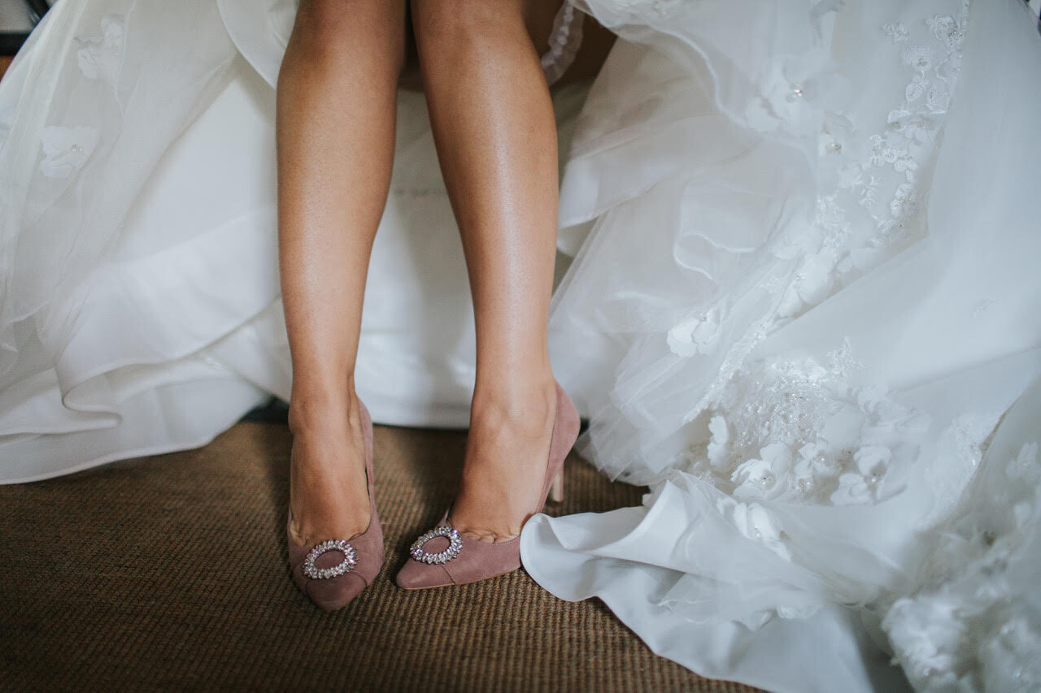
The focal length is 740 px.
(1) 0.041 m: is the pointed toe pump at pixel x=339, y=556 wider than that? True or false?
Solution: True.
